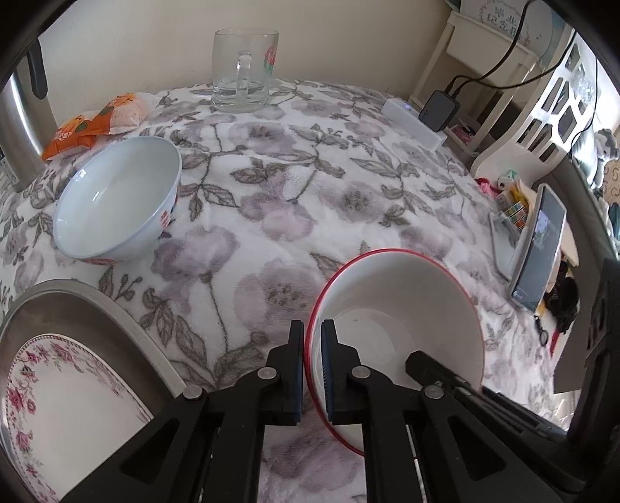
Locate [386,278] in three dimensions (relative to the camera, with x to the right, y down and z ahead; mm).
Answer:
(49, 8, 146)

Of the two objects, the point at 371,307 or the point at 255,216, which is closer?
the point at 371,307

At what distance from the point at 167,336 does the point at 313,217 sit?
0.485ft

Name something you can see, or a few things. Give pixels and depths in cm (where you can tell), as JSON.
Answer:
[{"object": "pale blue-white bowl", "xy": [116, 201], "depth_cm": 13.9}, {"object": "orange snack packet", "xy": [97, 124]}, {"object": "steel kettle", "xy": [19, 116]}, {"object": "flowered plate", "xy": [70, 395]}, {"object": "glass mug", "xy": [244, 70]}, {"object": "metal dish", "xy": [97, 298]}]

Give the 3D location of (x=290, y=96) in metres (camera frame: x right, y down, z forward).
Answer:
(-0.029, -0.262, 0.297)

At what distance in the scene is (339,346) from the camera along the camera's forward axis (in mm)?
97

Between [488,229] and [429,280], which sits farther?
[488,229]

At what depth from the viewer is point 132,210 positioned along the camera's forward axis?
0.141 m

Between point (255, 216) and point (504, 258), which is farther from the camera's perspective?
point (504, 258)

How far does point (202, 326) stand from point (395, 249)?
0.132 m

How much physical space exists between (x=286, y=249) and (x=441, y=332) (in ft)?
0.426

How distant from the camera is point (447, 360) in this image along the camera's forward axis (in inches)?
5.25

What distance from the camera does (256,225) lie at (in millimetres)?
185

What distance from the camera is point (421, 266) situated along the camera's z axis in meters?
0.136

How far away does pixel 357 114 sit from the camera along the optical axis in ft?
1.011

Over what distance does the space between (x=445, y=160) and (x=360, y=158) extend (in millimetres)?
181

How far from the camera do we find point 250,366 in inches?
5.55

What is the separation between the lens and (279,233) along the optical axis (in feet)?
0.613
